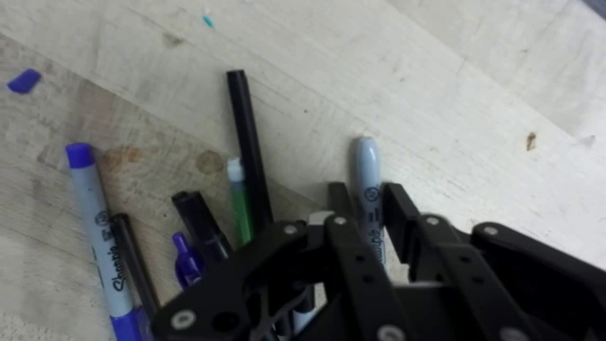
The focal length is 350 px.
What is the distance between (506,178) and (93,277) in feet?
0.708

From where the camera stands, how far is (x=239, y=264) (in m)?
0.100

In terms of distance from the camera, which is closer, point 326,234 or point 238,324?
point 238,324

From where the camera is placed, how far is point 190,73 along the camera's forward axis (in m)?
0.148

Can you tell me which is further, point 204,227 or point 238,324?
point 204,227

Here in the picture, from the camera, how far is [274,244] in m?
0.110

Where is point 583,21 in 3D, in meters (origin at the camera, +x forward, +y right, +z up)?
(0.149, 0.119, 0.064)

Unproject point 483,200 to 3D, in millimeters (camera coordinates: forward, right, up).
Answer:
(176, 90, -14)

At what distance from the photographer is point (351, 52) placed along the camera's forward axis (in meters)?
0.148

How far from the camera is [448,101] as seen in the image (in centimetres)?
15.7

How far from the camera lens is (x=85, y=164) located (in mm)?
151

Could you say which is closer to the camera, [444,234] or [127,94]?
[444,234]

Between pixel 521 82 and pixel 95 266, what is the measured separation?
8.81 inches

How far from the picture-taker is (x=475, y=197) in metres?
0.175

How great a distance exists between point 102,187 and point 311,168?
3.89 inches

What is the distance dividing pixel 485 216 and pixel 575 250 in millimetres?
59

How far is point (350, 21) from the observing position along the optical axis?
0.144 meters
